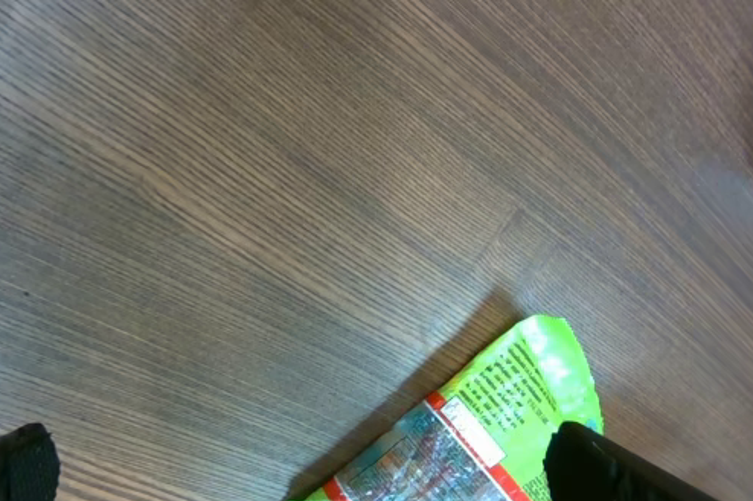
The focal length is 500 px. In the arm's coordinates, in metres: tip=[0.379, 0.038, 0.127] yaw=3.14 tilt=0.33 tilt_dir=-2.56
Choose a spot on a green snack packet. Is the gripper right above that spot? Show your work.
Green snack packet: at (444, 486)
Spot straight below the gripper: (219, 267)
Gap right in the picture: about 0.115 m
Gap up in the picture: about -0.128 m
Picture right, in the arm's axes = (cos(yaw), sin(yaw)) = (cos(3.14), sin(3.14)) = (-1.000, 0.002)
Picture up, in the arm's axes = (-sin(yaw), cos(yaw)) = (-0.002, -1.000)
Move = gap right * picture right + gap up * picture up = 0.115 * (-1.000, 0.002) + (-0.128) * (-0.002, -1.000) = (-0.115, 0.128) m
Goal = tip + move = (0.379, 0.038) + (-0.115, 0.128) = (0.264, 0.166) m
Length of the move = sqrt((-0.115)^2 + 0.128^2) = 0.172 m
Lined up (within 0.02 m)? 0.172 >= 0.02, so no
